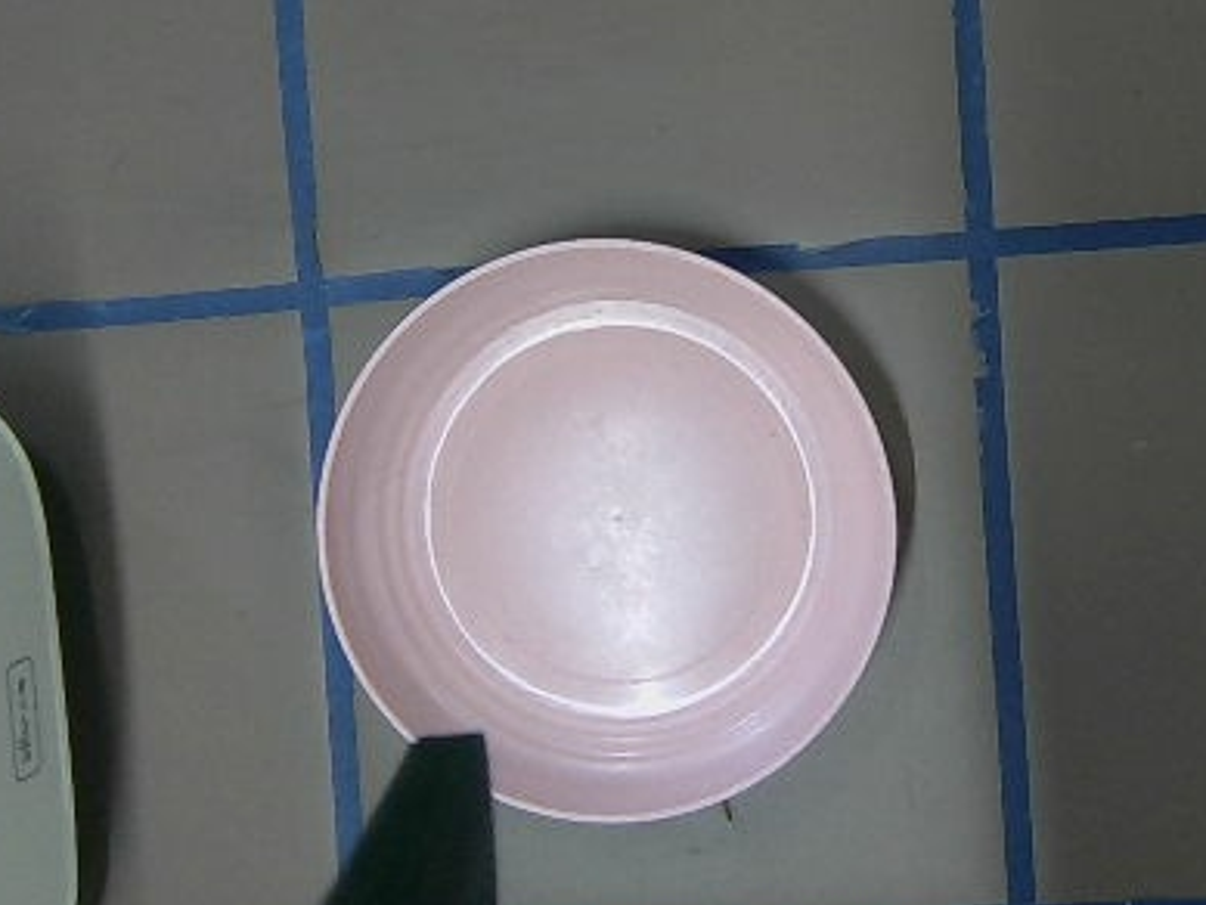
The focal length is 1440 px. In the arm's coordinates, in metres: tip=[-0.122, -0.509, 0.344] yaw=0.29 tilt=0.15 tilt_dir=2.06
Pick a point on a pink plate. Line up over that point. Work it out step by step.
Pink plate: pixel (609, 528)
Going straight down, the gripper lands at: (886, 447)
Error right in the image ~ -0.100 m
Error up in the image ~ -0.030 m
Image right, in the arm's axes = (cos(yaw), sin(yaw)) = (cos(0.29), sin(0.29)) = (0.958, 0.286)
Image up, in the arm's axes = (-sin(yaw), cos(yaw)) = (-0.286, 0.958)
Move = error right * image right + error up * image up = -0.100 * (0.958, 0.286) + (-0.030) * (-0.286, 0.958) = (-0.087, -0.057) m
Goal = tip + move = (-0.122, -0.509) + (-0.087, -0.057) = (-0.209, -0.566) m
Distance to move = sqrt((-0.087)**2 + (-0.057)**2) = 0.104 m
Already lined up (within 0.02 m)? 0.104 >= 0.02, so no
